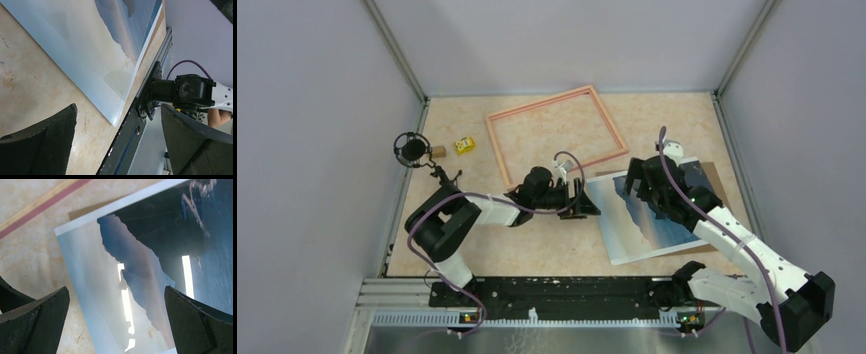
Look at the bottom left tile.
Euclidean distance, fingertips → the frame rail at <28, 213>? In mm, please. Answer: about 266 mm
